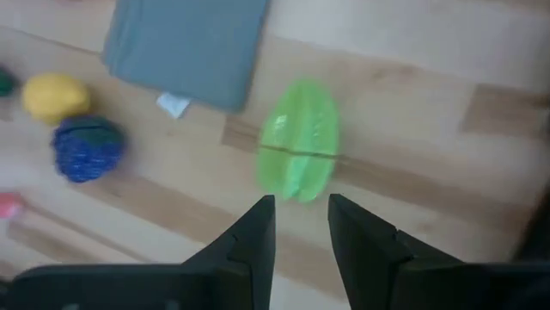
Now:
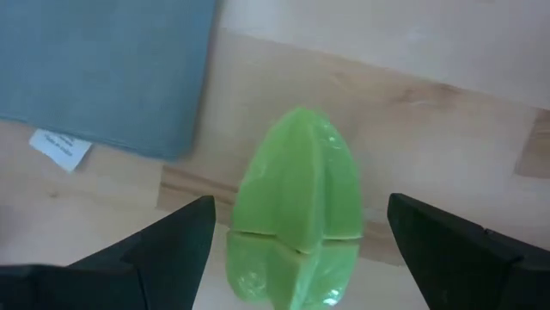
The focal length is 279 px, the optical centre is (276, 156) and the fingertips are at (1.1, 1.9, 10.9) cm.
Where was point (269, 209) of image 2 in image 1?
[280, 132]
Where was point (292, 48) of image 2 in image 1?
[309, 44]
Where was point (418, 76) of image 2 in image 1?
[390, 60]
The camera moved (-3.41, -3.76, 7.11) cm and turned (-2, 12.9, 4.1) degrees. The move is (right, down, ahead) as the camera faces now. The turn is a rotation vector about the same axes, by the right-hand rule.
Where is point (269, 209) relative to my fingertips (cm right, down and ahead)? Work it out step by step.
Match in image 1: (280, 132)
Lens distortion: small
With the camera's turn undone = (280, 132) rotated by (2, -12.9, -4.1) degrees = (214, 124)
Parallax in y = 124 - 209 = -85 px
Pixels from centre = 124 - 156 = -32 px
Depth = (focal length * move down - pixels from centre * move ahead) / parallax = (279 * (-3.76) - (-32) * 7.11) / (-85) = (-1049.04 - (-227.52)) / (-85) = -821.52 / (-85) = 9.7 cm
Right of the camera = (x - centre x) * depth / focal length = (269 - 276) * 9.7 / 279 = -0.2 cm
Down from the camera = (y - centre y) * depth / focal length = (209 - 156) * 9.7 / 279 = 1.8 cm
Offset = (right, down, depth) - fingertips = (-0.2, 1.8, 9.7) - (1.1, 1.9, 10.9) = (-1.3, -0.1, -1.2) cm
Would closing now pinch that exact spot? yes
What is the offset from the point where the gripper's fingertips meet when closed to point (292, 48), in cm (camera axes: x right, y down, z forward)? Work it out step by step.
Match in image 1: (309, 44)
Lens distortion: small
With the camera's turn undone = (309, 44) rotated by (2, -12.9, -4.1) degrees = (237, 32)
Parallax in x = 237 - 292 = -55 px
Pixels from centre = 237 - 276 = -39 px
Depth = (focal length * move right - pixels from centre * move ahead) / parallax = (279 * (-3.41) - (-39) * 7.11) / (-55) = (-951.39 - (-277.29)) / (-55) = -674.1 / (-55) = 12.3 cm
Right of the camera = (x - centre x) * depth / focal length = (292 - 276) * 12.3 / 279 = 0.7 cm
Down from the camera = (y - centre y) * depth / focal length = (48 - 156) * 12.3 / 279 = -4.8 cm
Offset = (right, down, depth) - fingertips = (0.7, -4.8, 12.3) - (1.1, 1.9, 10.9) = (-0.4, -6.7, 1.4) cm
Would closing now pinch that exact spot? no
